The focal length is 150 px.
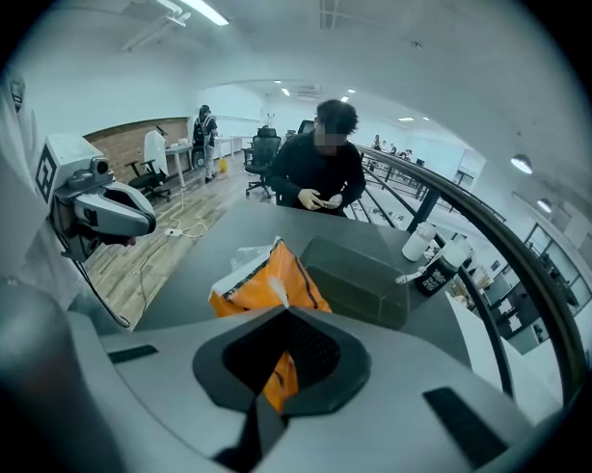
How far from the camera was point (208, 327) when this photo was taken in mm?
63

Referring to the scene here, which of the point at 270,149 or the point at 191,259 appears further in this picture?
the point at 270,149

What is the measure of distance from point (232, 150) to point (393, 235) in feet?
17.103

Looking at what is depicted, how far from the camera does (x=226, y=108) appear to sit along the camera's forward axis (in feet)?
10.977

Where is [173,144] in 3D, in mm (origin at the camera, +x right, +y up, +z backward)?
(-2617, 1999, -2217)

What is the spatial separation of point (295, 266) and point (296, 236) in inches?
12.99

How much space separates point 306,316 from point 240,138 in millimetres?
5783

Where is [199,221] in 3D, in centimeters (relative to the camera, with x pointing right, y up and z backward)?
(-121.2, 19.4, -161.4)

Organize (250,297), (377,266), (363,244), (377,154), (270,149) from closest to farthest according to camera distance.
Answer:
(250,297)
(377,266)
(363,244)
(377,154)
(270,149)

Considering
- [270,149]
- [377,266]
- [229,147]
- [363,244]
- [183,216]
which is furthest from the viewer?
[229,147]

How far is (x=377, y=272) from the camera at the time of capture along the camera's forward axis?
0.950ft

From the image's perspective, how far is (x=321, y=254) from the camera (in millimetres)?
327

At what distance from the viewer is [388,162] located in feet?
3.212

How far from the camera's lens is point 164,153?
5.135ft

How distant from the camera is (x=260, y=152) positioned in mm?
2300

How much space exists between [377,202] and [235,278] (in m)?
1.311

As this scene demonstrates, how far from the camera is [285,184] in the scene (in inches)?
29.70

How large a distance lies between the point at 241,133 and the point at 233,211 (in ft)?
18.664

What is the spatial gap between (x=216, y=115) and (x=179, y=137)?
144.3cm

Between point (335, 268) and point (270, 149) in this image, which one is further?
point (270, 149)

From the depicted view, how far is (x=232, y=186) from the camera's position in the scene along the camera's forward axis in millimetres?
2544

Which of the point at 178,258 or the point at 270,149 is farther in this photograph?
the point at 270,149

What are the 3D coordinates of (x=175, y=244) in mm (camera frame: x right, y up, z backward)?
(-1263, -83, -1268)
